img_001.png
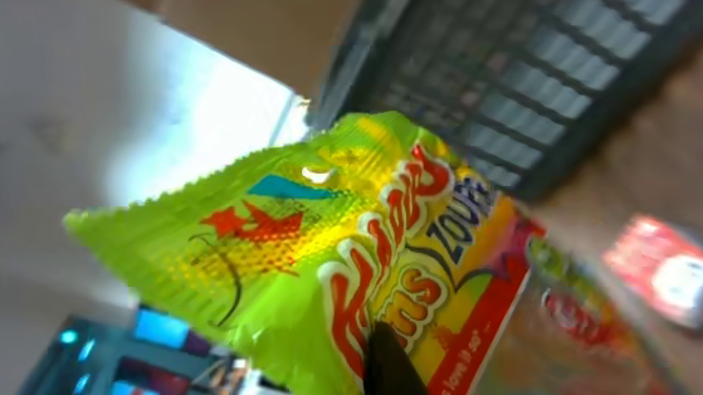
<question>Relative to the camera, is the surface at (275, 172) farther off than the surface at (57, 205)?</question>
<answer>No.</answer>
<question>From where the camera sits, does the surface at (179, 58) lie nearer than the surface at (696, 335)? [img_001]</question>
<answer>No.</answer>
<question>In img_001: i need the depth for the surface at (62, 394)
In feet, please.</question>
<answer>10.9</answer>
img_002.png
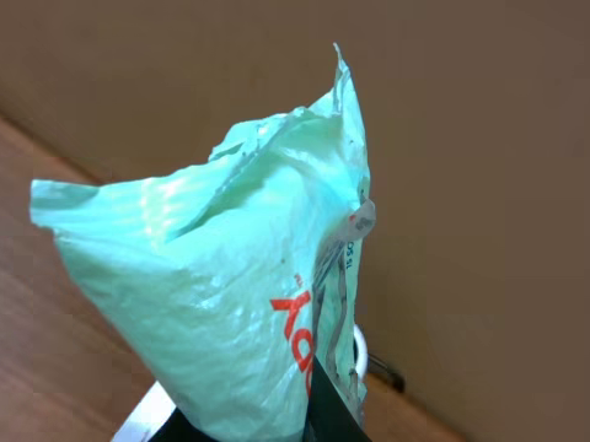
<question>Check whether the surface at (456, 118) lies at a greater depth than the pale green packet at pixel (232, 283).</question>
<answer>Yes.</answer>
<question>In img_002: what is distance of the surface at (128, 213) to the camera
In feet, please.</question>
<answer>0.2</answer>
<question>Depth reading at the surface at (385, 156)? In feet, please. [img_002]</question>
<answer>0.7</answer>
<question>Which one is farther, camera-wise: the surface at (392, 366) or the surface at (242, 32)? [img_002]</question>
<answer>surface at (392, 366)</answer>
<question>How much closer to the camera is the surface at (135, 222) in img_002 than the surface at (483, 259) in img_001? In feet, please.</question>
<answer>0.2</answer>
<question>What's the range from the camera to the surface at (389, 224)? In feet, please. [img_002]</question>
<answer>0.8</answer>
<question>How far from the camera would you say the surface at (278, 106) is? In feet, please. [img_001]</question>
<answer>9.1</answer>
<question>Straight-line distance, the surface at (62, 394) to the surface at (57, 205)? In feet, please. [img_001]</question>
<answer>4.9</answer>
